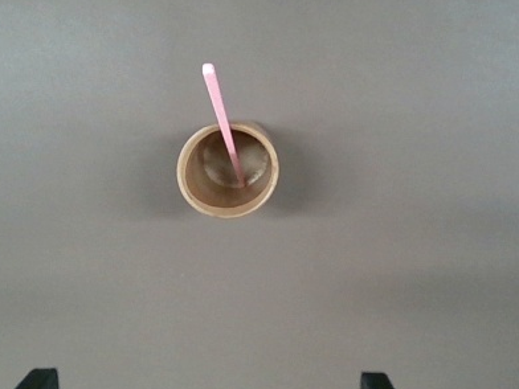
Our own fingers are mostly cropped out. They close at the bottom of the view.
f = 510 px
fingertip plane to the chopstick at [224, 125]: 24 cm
